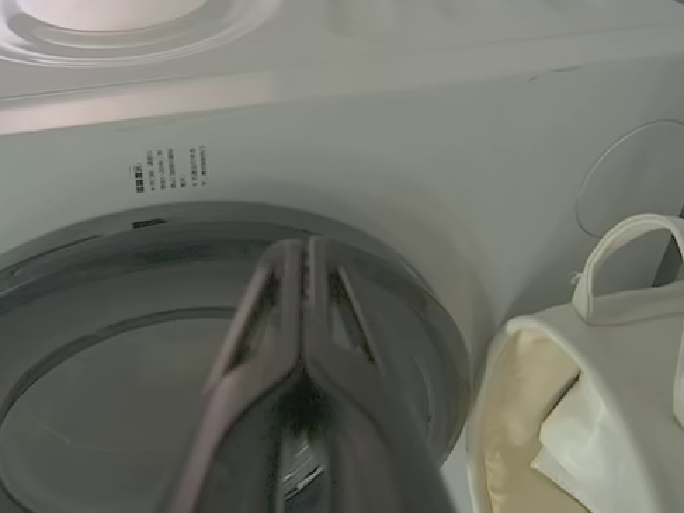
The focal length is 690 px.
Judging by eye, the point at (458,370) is 21.0 inches from the camera.
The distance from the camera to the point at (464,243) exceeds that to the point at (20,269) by 4.0 inches.
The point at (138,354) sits 20.0 inches from the camera.
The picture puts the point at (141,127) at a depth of 14.7 inches.
